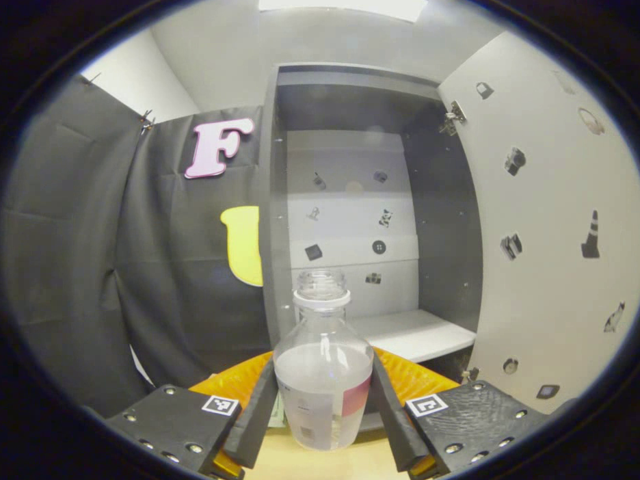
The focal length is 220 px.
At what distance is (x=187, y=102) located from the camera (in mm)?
1779

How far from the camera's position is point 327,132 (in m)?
0.63

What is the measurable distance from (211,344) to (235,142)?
977 millimetres

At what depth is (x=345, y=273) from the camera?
59.5cm

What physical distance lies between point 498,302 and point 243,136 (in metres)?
1.11

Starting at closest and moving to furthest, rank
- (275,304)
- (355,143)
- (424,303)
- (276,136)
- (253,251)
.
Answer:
1. (275,304)
2. (276,136)
3. (424,303)
4. (355,143)
5. (253,251)

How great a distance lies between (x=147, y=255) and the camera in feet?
2.23

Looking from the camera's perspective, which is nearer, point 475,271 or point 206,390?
point 206,390

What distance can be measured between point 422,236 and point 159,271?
37.33 inches

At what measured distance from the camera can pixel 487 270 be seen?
1.027 feet

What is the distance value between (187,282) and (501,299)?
93.1cm

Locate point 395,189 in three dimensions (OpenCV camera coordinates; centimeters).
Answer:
(23.3, -18.0, 63.0)

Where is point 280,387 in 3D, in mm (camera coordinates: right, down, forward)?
(-24, 100, 101)

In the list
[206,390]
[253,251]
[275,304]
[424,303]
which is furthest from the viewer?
[253,251]

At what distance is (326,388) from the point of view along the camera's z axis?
0.09 m

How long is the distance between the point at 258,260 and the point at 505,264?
2.376ft

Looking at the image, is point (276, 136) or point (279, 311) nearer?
point (279, 311)

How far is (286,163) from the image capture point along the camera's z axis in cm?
60.5

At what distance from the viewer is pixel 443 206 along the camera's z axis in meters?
0.46

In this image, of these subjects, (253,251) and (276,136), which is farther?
(253,251)

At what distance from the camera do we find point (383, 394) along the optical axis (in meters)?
0.08

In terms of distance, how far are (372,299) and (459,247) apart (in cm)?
29.8

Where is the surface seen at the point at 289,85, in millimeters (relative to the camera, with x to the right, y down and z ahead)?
(-61, -346, 325)
